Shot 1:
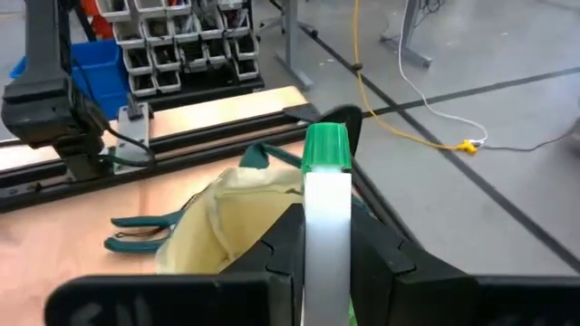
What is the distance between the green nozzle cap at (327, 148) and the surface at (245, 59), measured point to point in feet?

Approx. 6.9 ft.

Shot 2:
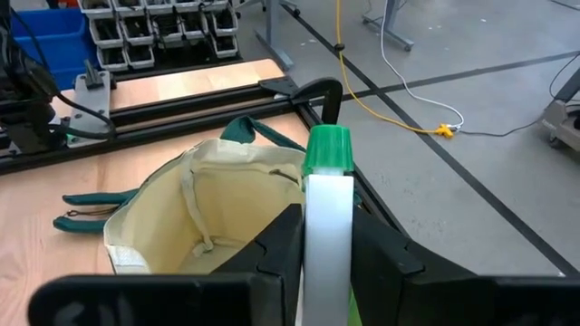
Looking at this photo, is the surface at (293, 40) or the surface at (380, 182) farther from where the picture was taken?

The surface at (293, 40).

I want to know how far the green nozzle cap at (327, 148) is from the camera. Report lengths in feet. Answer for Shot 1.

Approx. 0.3 ft.

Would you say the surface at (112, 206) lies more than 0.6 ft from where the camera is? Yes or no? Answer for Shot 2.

Yes.

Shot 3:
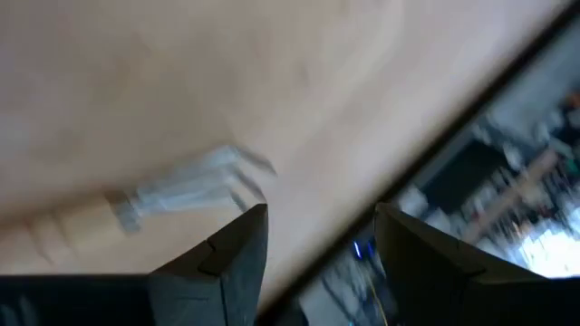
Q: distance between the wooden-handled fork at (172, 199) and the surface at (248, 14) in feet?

Approx. 0.3 ft.

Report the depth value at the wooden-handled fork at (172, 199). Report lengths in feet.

Approx. 0.5 ft.

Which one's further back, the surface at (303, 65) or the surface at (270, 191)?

The surface at (270, 191).

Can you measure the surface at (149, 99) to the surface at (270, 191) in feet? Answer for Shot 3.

Approx. 0.3 ft.

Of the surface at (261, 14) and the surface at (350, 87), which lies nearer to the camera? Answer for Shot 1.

The surface at (350, 87).

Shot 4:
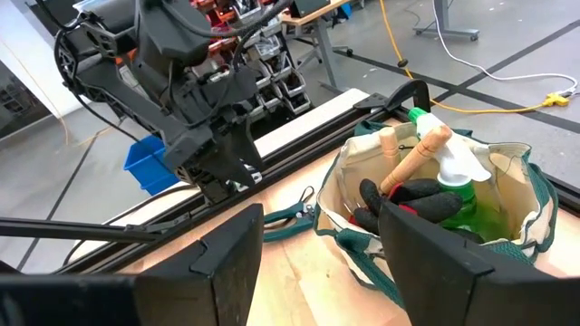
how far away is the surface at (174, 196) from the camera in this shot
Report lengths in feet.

Approx. 2.1 ft.

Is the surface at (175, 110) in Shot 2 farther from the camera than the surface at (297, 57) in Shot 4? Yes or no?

No.

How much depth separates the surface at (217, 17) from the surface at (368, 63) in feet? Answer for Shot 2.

Approx. 1.8 ft.

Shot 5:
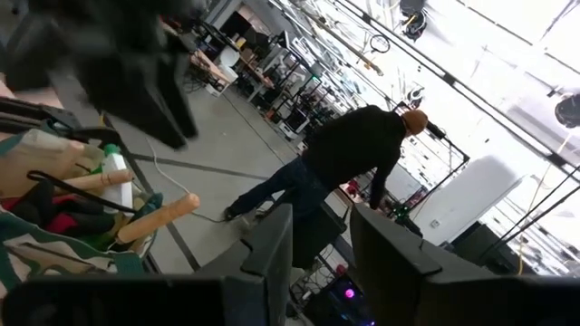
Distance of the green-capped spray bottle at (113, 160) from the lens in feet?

Approx. 1.1 ft.

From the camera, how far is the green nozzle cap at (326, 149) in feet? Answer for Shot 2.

Approx. 0.3 ft.

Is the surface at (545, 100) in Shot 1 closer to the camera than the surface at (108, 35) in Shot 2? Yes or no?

No.

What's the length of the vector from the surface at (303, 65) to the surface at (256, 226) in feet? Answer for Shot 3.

Approx. 0.3 ft.

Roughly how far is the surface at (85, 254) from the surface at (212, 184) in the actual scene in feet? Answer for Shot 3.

Approx. 0.2 ft.

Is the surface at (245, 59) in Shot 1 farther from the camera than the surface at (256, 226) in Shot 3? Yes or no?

Yes.

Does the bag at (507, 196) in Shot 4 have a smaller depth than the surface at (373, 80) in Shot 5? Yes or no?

Yes.

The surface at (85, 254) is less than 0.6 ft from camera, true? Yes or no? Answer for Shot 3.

Yes.

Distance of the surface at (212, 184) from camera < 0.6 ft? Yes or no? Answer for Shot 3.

Yes.

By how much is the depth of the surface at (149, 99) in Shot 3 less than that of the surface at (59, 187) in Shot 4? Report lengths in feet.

10.2 ft.

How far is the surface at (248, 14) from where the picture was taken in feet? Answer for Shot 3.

Approx. 0.4 ft.

